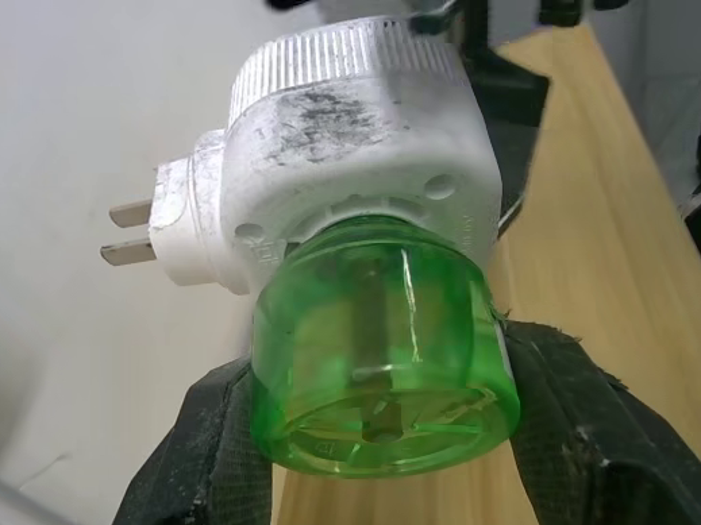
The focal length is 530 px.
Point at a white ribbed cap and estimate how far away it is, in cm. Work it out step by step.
Pixel: (368, 46)
Endpoints: (235, 83), (450, 45)
Apparent span = sqrt((450 - 235)**2 + (83 - 45)**2) = 218 px
Actual span ~ 4.3 cm
Distance from the camera = focal length * actual span / apparent span = 530 * 4.3 / 218 = 10.5 cm
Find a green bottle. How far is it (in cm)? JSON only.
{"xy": [382, 378], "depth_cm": 7.3}
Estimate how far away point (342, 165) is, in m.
0.086
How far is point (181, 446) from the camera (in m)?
0.073
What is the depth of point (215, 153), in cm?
10.9
